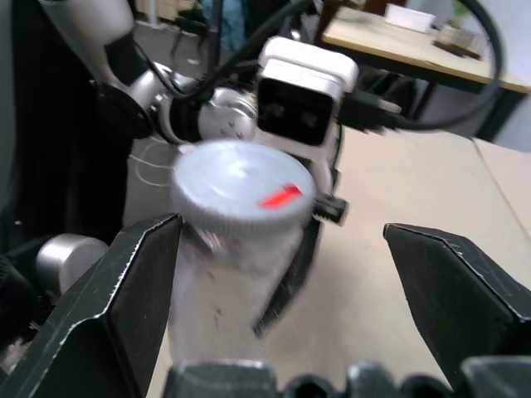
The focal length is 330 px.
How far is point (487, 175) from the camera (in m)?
0.565
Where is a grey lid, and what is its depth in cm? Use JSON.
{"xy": [226, 180], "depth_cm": 10.8}
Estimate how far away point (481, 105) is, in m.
0.171
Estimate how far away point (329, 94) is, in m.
0.153
